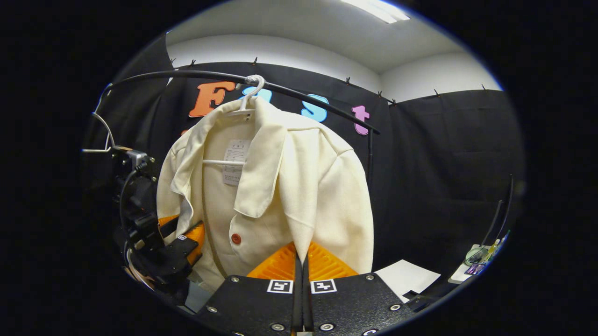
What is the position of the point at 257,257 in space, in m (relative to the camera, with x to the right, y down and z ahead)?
(-0.056, 0.129, 0.161)

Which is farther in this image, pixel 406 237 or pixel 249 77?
pixel 406 237

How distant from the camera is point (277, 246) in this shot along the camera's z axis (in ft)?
0.53

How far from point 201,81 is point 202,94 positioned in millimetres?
150

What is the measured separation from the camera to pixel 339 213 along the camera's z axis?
0.559 feet

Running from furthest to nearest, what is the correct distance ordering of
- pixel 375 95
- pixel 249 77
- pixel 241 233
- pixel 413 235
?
pixel 375 95 > pixel 413 235 > pixel 249 77 > pixel 241 233

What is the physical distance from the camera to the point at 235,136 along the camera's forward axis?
24.5 centimetres

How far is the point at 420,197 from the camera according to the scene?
903 millimetres

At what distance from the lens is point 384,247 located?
3.397 feet

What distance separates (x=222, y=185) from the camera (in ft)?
0.72

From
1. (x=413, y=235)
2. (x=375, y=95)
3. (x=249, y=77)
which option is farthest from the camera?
(x=375, y=95)

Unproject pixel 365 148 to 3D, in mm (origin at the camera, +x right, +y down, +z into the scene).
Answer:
(526, -215, 1114)

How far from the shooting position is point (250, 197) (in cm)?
16.8

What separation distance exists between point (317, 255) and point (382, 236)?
1.36 m

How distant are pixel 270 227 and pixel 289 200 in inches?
2.25

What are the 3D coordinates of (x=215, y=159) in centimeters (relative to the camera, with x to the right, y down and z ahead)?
(-14.8, -2.5, 23.3)

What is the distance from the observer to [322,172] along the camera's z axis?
180 millimetres

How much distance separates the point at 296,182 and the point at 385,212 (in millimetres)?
1329

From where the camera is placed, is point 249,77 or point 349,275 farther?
point 249,77

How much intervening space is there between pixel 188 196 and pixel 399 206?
1.39m

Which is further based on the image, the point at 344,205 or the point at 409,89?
the point at 409,89

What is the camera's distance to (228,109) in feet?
0.75

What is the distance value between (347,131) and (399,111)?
0.77 meters
